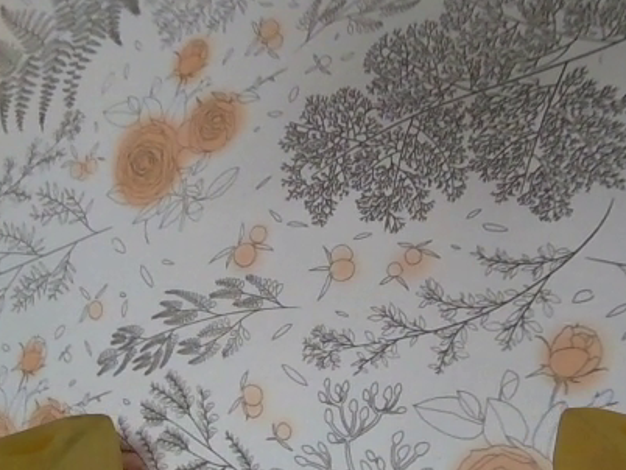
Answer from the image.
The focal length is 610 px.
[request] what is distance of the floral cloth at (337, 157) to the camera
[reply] roughly 261 mm
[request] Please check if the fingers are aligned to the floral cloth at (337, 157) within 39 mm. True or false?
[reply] true
